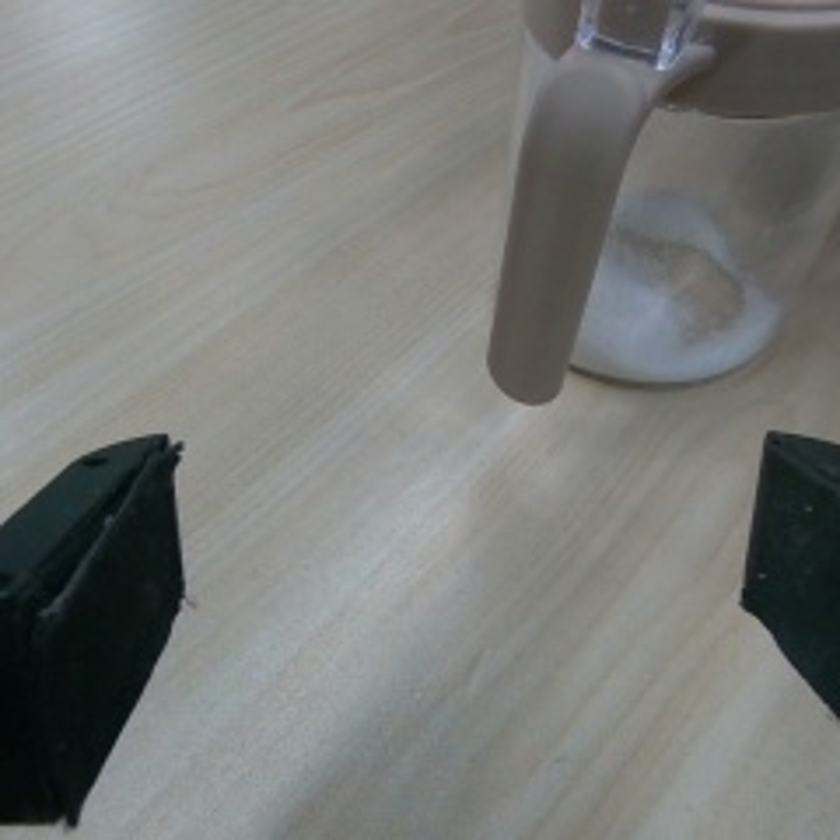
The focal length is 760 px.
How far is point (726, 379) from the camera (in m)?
0.200
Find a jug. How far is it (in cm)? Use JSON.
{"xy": [708, 106], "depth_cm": 13.5}
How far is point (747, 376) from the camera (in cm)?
20.1
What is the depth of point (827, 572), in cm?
8.1
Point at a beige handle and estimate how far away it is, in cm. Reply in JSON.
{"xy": [603, 89], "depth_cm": 12.0}
